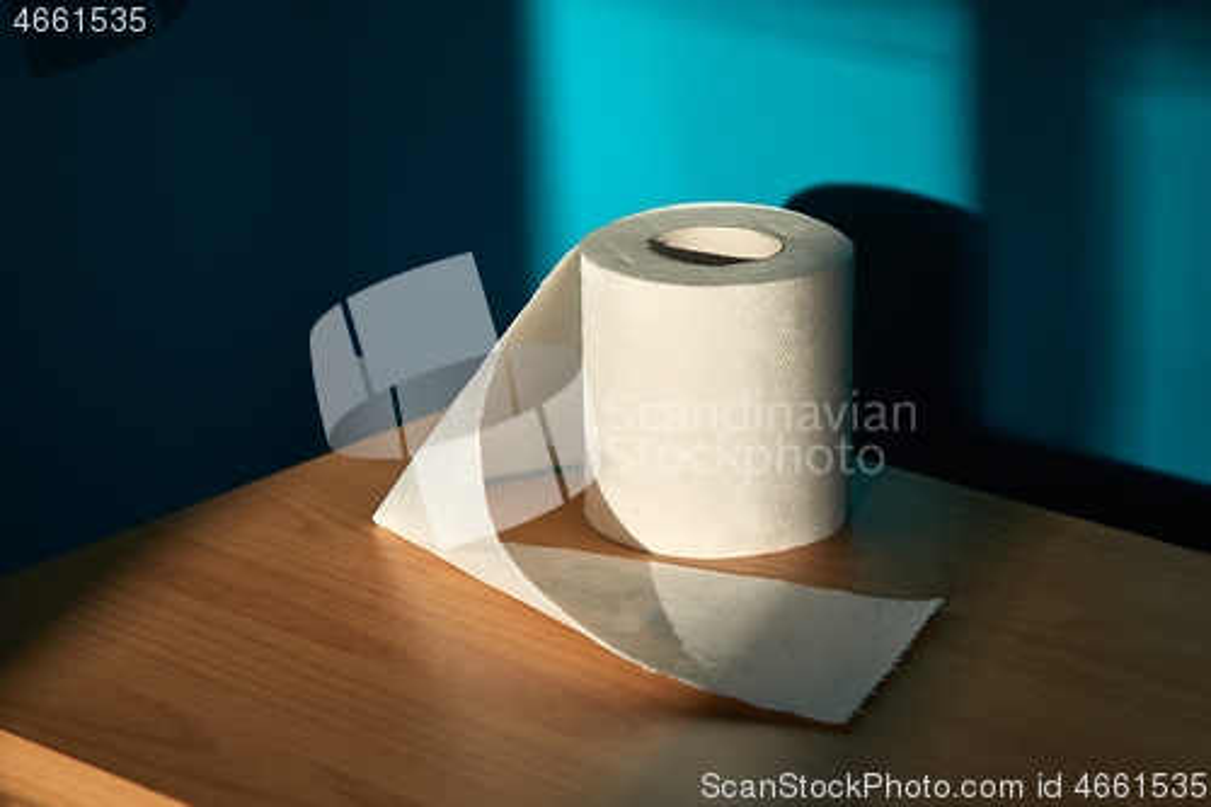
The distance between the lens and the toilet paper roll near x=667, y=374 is 35 in.
